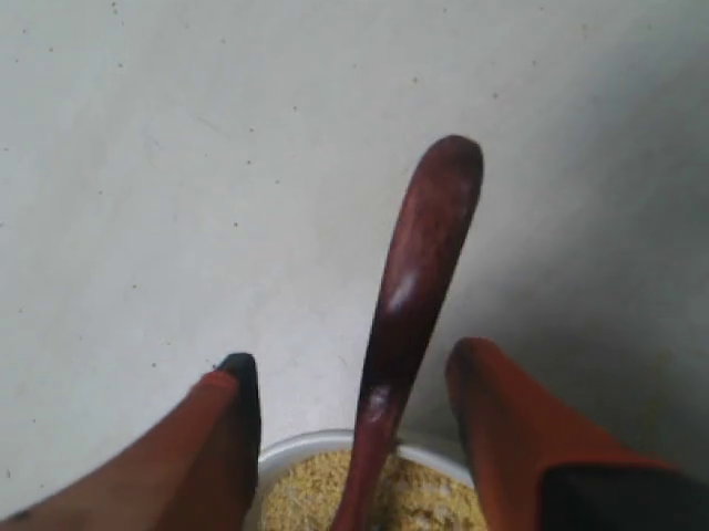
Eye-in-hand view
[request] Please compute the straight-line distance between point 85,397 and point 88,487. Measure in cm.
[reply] About 21.9 cm.
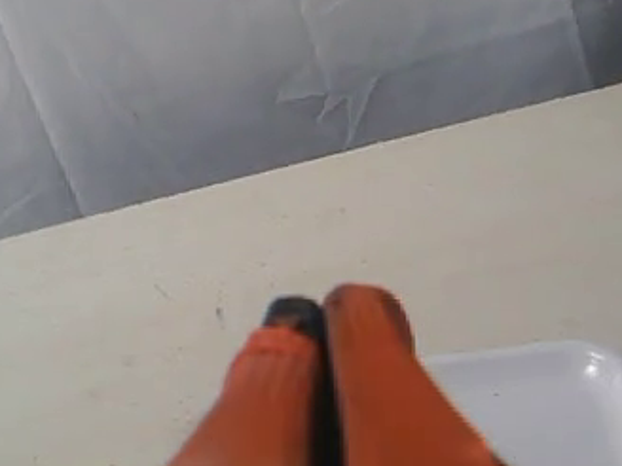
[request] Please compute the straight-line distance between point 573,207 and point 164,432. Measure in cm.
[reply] About 26.7 cm.
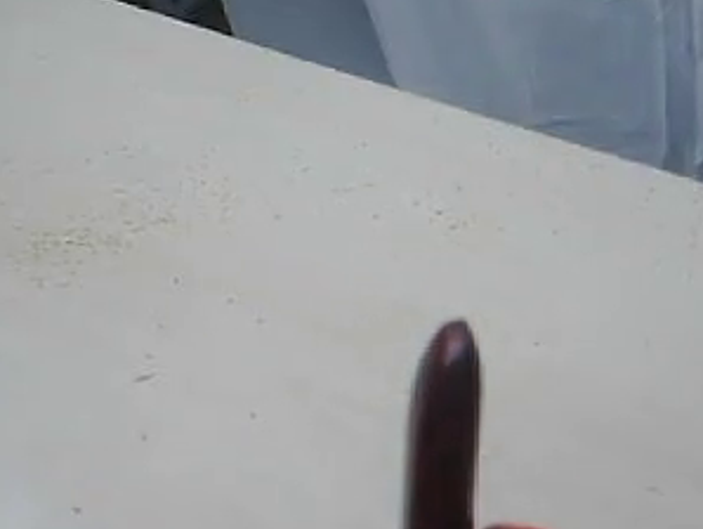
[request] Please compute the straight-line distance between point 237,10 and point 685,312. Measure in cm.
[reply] About 46.5 cm.
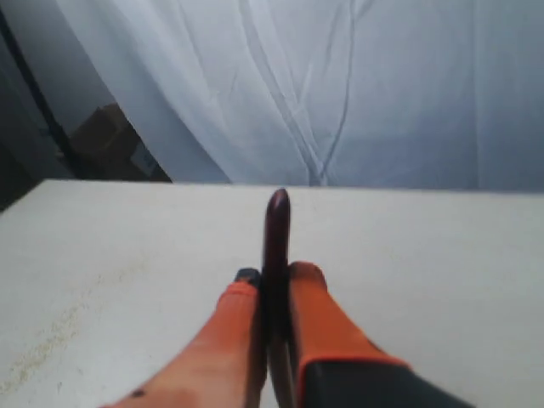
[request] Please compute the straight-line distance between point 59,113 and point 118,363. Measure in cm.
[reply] About 91.7 cm.
